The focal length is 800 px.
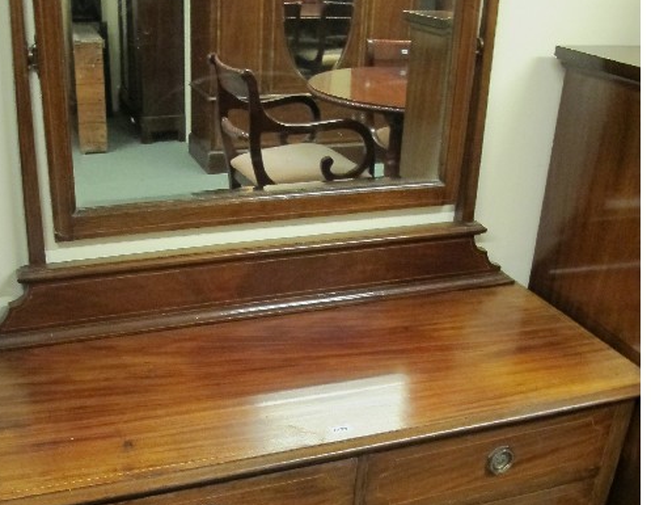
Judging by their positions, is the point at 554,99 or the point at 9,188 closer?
the point at 9,188

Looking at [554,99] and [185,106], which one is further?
[554,99]

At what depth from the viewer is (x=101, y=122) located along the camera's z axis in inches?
51.0

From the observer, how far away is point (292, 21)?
137cm

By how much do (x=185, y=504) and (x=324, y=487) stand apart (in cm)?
22

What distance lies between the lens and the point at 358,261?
62.0 inches

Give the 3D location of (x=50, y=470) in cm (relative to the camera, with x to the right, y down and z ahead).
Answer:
(-39, 30, 105)

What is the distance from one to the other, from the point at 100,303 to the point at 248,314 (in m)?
0.27

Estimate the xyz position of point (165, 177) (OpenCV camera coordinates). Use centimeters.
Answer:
(-29, -13, 138)

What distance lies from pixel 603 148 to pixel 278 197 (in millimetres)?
614

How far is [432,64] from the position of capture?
60.1 inches

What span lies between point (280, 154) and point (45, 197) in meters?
0.42

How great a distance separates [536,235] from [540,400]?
0.55 metres

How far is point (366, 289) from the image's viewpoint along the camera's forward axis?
1.60 meters

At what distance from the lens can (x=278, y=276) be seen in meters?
1.51

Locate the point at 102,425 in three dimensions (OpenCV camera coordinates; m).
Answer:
(-0.34, 0.25, 1.15)

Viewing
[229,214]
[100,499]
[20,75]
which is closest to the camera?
[100,499]

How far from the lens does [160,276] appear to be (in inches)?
55.7

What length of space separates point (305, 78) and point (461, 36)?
309 mm

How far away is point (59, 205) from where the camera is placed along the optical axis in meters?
1.31

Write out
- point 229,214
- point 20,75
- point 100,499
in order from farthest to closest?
point 229,214, point 20,75, point 100,499

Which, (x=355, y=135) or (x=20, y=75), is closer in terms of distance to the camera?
(x=20, y=75)

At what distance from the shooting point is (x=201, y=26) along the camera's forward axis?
1.32m
